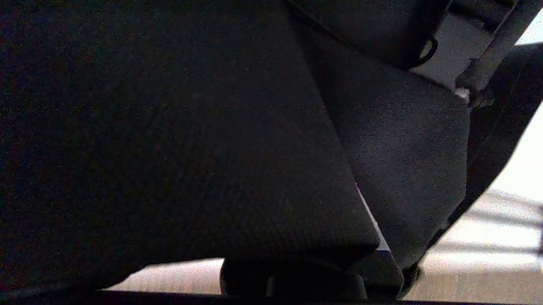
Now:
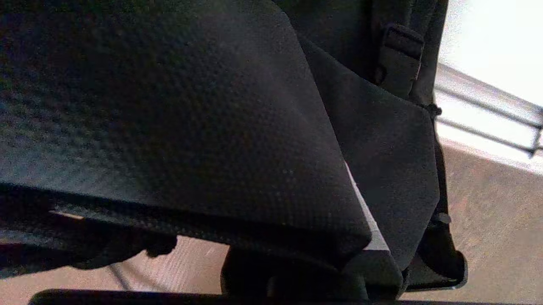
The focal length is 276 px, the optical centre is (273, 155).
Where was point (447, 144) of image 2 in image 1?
[483, 262]
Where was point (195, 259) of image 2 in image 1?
out of view
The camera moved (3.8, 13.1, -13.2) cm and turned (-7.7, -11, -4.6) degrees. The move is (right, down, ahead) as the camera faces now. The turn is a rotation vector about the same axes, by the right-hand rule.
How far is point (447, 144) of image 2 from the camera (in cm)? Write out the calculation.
Match in image 1: (483, 262)
Lens distortion: small
Without the rotation = (483, 262) rotated by (7.7, 11, 4.6) degrees = (558, 257)
Parallax in y = 257 − 144 = 113 px
Pixels from centre = 257 − 155 = 102 px
Depth = (focal length × move down − pixels from centre × move ahead) / parallax = (276 × 13.1 − 102 × (-13.2)) / 113 = (3615.6 − (-1346.4)) / 113 = 4962 / 113 = 43.9 cm
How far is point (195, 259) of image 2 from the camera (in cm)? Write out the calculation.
Match in image 1: out of view, so can't triangulate
Depth ≈ 43.3 cm
